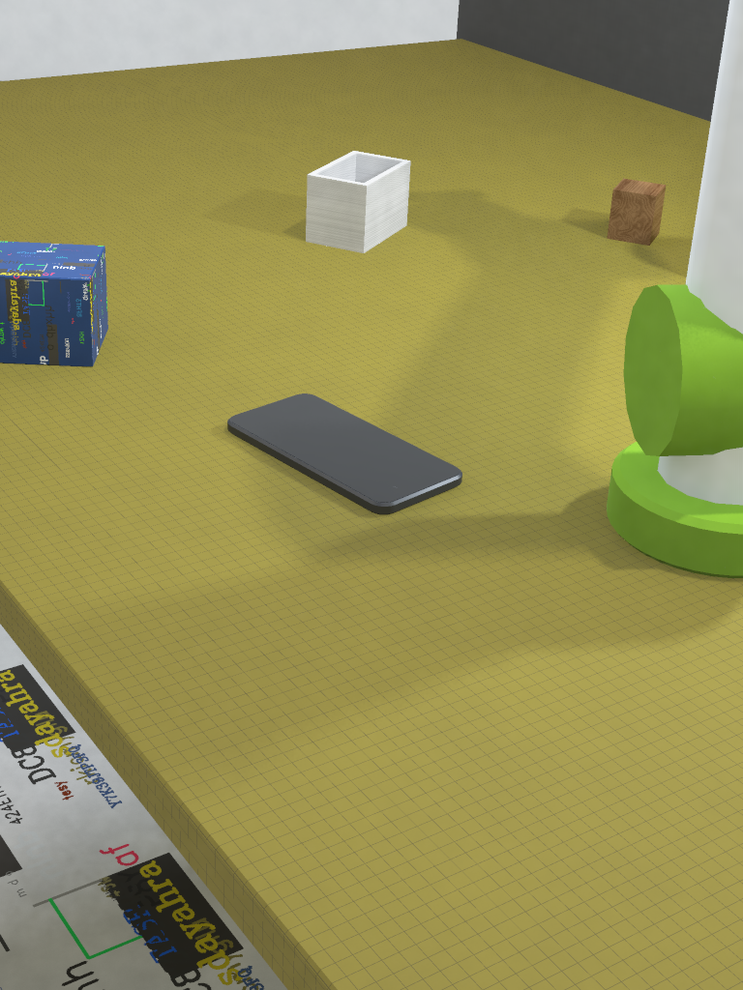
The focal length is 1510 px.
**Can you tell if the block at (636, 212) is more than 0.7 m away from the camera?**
yes

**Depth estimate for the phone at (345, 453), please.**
around 0.950 m

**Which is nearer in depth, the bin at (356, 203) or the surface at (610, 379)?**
the surface at (610, 379)

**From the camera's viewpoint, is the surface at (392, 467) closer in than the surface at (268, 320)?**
yes

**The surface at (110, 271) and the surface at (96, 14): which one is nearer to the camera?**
the surface at (110, 271)

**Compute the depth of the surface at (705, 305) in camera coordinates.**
around 0.817 m

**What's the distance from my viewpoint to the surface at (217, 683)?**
around 0.741 m

